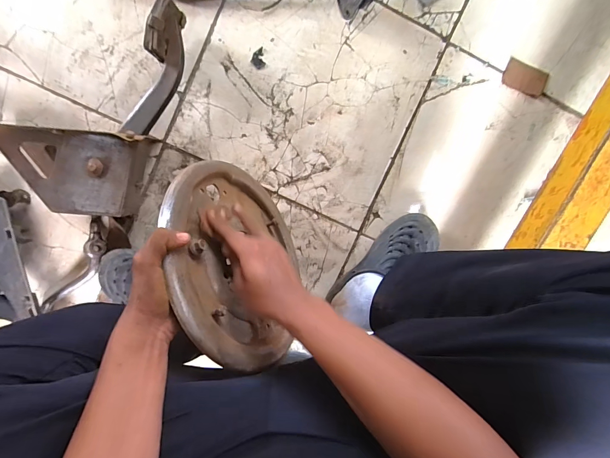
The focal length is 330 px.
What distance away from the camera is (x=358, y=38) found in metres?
0.595

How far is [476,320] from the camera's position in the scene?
0.332 metres

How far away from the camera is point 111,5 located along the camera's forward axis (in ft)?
1.827

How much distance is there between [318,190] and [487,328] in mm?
381

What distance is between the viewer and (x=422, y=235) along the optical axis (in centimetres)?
60.0

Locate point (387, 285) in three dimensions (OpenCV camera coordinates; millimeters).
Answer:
(131, 89, 516)

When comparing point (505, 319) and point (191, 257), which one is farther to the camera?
point (191, 257)

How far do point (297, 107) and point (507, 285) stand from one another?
45.0 cm

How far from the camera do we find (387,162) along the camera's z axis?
632mm

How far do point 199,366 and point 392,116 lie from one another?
1.802ft

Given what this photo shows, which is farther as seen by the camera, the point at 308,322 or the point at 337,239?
the point at 337,239

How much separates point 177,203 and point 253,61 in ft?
1.130

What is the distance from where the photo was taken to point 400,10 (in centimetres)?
59.0

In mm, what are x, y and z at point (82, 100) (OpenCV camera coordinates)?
(-393, -227, 578)

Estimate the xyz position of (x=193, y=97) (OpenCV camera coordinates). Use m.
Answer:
(-0.201, -0.238, 0.590)

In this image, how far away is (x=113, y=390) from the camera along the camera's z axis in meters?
0.306

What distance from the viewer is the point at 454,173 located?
639 mm

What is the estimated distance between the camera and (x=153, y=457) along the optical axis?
12.46 inches

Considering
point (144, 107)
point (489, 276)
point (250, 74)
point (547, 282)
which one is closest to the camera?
point (547, 282)

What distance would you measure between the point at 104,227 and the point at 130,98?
0.237 m

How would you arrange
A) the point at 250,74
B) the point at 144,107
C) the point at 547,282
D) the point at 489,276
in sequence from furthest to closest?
1. the point at 250,74
2. the point at 144,107
3. the point at 489,276
4. the point at 547,282

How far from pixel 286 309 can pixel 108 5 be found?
59.7cm
